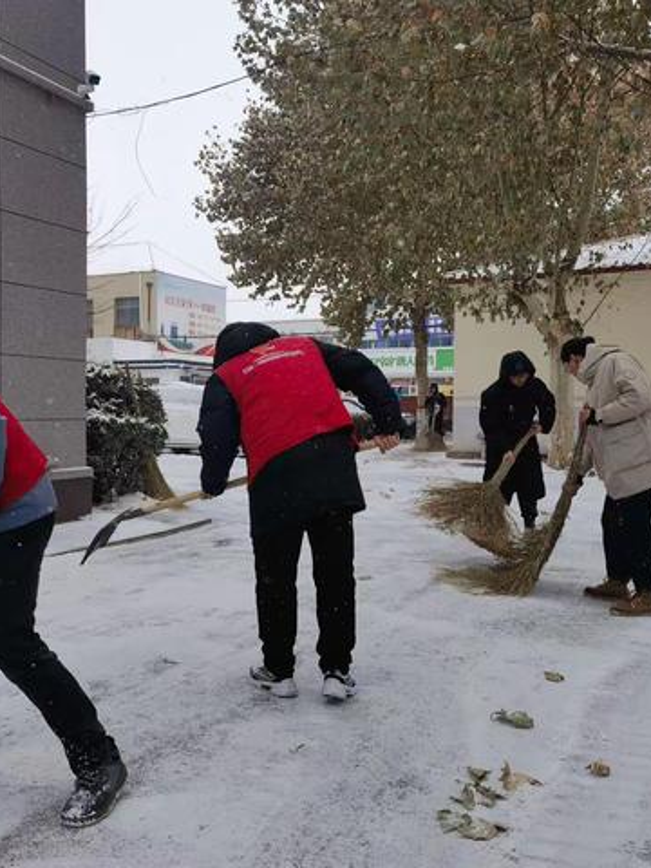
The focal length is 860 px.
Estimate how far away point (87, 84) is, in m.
8.980
